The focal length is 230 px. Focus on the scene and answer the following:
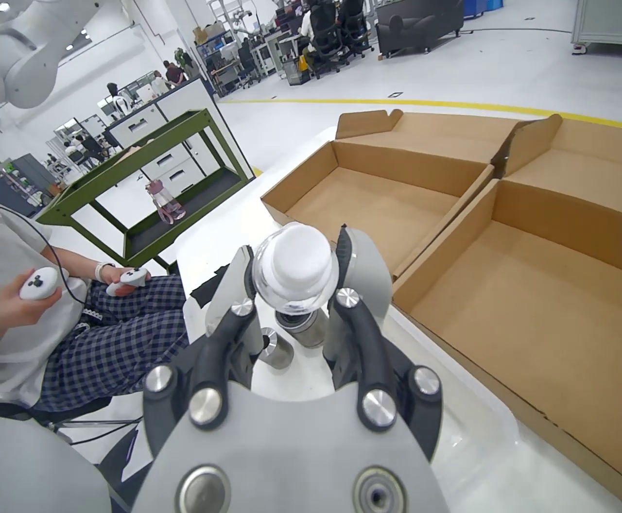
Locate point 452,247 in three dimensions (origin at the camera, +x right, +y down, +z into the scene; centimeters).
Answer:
(18.4, 0.3, 27.4)

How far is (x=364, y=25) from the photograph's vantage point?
3564 millimetres

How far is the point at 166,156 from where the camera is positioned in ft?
5.88

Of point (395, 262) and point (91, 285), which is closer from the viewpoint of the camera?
point (395, 262)

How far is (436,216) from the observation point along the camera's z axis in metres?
0.35

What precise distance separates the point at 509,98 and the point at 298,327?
7.443 ft

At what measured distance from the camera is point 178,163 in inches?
72.94

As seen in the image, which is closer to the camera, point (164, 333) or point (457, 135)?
point (457, 135)

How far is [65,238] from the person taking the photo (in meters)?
3.18

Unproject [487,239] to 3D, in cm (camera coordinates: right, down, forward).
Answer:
(25.1, -0.6, 29.7)

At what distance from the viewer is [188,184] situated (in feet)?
6.38

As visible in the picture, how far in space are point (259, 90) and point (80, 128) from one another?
3.93 meters

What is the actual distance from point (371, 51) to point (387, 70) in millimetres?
1520

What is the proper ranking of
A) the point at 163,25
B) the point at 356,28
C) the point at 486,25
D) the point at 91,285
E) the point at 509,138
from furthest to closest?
the point at 163,25 > the point at 356,28 > the point at 486,25 > the point at 91,285 > the point at 509,138

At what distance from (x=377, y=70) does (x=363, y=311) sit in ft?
12.91

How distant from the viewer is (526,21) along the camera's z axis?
2507 millimetres

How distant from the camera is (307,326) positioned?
10.22 inches
